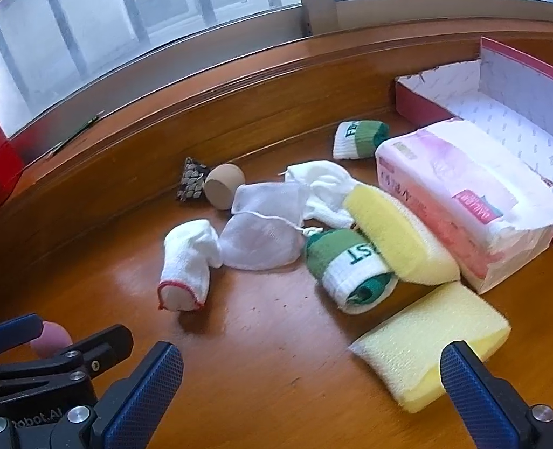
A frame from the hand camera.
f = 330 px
Who is nearer to the camera, the green-and-white sock roll at [352, 269] or the point at [235, 105]?
A) the point at [235, 105]
B) the green-and-white sock roll at [352, 269]
B) the green-and-white sock roll at [352, 269]
What is the distance between the camera and the point at [265, 387]?
A) 70 centimetres
B) 37 centimetres
C) 11 centimetres
D) 20 centimetres
D) 20 centimetres
Report the point-to-point distance between the point at [429, 336] and the green-and-white sock roll at [352, 269].
A) 2 centimetres
B) 6 centimetres
C) 4 centimetres
B) 6 centimetres
What's the camera depth reading for the point at [147, 56]?
A) 23 centimetres
B) 39 centimetres
C) 8 centimetres
D) 13 centimetres
B) 39 centimetres
Seen from the camera, which is farther off, the point at [429, 336] or the point at [207, 159]?
A) the point at [207, 159]
B) the point at [429, 336]
A) the point at [207, 159]
How far off is the point at [156, 133] from whoever took this picture?
A) 34 centimetres
B) 94 centimetres
C) 56 centimetres
D) 156 centimetres
A) 34 centimetres
Estimate the true distance between the point at [419, 50] and the point at [235, 105].
A) 16 centimetres
B) 24 centimetres
C) 10 centimetres
D) 7 centimetres
B) 24 centimetres
Where along the depth axis is the point at [419, 50], counting from the camera?
A) 17 centimetres
B) 35 centimetres
C) 71 centimetres
D) 9 centimetres
B) 35 centimetres
